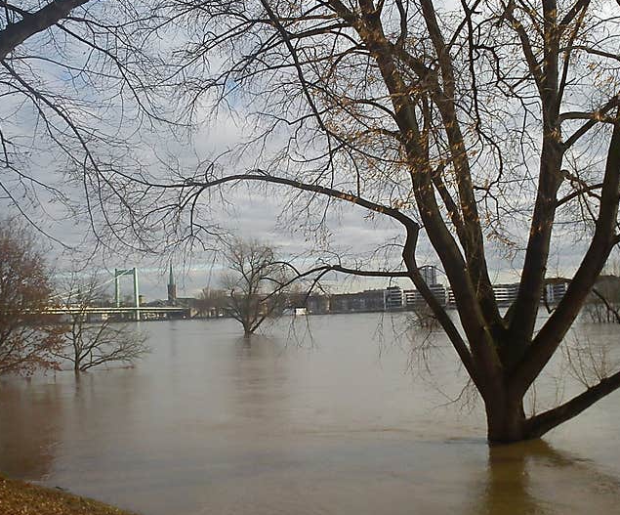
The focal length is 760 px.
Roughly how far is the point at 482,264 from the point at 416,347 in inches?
68.9

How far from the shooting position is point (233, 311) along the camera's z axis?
108 feet

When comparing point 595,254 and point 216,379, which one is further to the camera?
point 216,379

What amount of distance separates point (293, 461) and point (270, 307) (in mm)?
2330

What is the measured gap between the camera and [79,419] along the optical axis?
56.9 ft

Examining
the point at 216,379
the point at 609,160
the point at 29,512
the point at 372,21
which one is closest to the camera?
the point at 29,512

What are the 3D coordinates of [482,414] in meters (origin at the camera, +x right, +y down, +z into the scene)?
(3.37, 3.06, 14.85)

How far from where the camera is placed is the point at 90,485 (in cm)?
1021

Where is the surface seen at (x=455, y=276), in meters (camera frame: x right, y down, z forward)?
(1.95, 0.25, 10.24)

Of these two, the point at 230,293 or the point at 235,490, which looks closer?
the point at 235,490

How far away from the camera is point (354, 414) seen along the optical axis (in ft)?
53.2

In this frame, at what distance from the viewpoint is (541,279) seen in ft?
34.1

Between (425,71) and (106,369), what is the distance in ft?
78.8

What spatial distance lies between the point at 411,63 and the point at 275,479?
606 centimetres

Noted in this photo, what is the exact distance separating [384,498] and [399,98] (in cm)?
473

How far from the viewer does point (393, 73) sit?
20.8ft

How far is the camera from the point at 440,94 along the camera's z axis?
604 cm

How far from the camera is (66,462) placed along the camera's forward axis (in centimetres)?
1209

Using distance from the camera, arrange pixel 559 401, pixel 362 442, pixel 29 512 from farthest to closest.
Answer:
1. pixel 559 401
2. pixel 362 442
3. pixel 29 512

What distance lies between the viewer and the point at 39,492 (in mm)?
8356

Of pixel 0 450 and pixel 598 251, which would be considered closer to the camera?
pixel 598 251

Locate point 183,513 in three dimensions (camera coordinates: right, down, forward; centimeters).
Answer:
(-140, 283, 843)

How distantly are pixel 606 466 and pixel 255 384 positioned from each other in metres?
13.6
